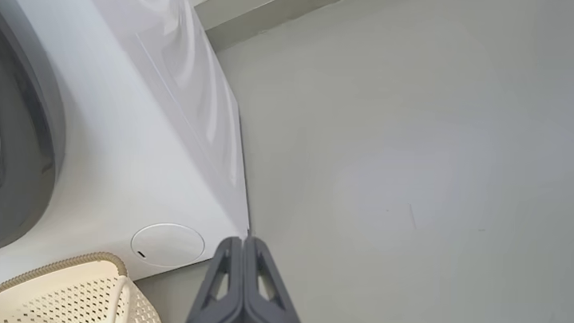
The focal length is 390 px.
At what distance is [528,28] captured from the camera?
0.82m

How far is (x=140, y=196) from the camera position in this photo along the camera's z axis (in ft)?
1.60

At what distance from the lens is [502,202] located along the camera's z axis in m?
0.56

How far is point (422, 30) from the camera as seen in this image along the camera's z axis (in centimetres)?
93.3

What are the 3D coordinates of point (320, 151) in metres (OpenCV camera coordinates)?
(0.059, -0.017, 0.748)

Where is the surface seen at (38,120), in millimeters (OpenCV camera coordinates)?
(-237, -41, 354)

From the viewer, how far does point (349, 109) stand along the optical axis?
812 millimetres

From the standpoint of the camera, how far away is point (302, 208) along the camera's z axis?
657 mm

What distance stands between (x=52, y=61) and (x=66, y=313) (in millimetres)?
423

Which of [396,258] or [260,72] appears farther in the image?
[260,72]

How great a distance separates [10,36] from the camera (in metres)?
0.32

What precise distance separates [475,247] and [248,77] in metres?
0.69

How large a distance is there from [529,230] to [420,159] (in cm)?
18.9

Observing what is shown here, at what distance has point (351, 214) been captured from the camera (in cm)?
61.9

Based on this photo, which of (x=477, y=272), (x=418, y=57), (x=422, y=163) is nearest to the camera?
(x=477, y=272)

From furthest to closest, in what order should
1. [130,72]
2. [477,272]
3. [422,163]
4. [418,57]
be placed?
[418,57], [422,163], [477,272], [130,72]

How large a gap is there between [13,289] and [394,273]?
56.0cm

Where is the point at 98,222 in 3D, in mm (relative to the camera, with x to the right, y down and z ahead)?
(-259, 82, 505)

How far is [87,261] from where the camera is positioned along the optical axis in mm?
512

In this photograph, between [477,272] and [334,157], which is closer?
[477,272]

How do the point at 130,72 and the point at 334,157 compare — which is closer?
the point at 130,72

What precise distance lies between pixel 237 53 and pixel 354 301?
83.8 cm

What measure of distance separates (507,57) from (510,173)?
0.29 metres
